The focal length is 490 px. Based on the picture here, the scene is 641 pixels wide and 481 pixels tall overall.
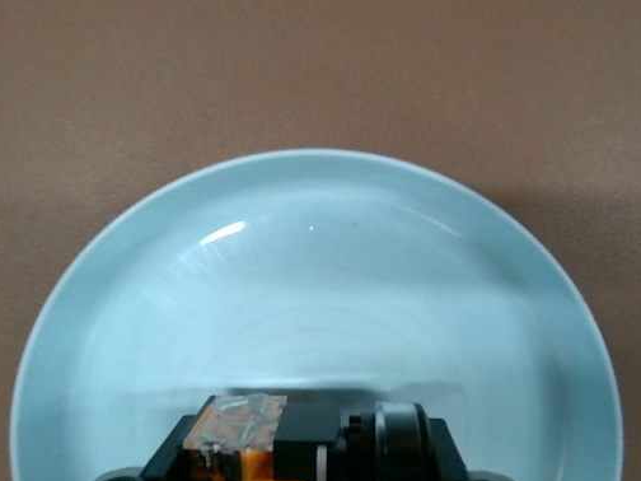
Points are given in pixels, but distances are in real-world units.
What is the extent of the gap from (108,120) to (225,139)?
3.8cm

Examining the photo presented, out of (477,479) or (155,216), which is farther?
(155,216)

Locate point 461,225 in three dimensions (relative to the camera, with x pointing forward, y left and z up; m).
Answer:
(0.146, -0.042, 0.004)

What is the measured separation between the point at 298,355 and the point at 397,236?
0.050 metres

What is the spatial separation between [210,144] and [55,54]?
56mm

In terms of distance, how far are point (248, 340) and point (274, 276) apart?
0.022 m

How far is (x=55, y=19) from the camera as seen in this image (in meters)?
0.161

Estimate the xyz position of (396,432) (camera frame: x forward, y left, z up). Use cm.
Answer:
(12.7, -2.0, -5.1)

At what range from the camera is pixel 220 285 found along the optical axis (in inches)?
6.17

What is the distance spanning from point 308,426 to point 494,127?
10.8cm

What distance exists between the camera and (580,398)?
0.147 metres

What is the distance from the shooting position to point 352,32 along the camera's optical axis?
0.158 meters

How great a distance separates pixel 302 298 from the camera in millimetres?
156

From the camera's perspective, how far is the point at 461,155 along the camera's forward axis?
15.8cm

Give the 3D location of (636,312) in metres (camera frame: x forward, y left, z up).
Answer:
(0.159, -0.106, -0.024)

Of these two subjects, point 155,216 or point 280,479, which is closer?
point 280,479

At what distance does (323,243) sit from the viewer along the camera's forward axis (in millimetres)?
154

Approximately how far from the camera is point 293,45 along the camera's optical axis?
0.520 ft

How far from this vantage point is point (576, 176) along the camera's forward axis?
15.7cm

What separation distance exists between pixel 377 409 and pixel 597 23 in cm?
13.8
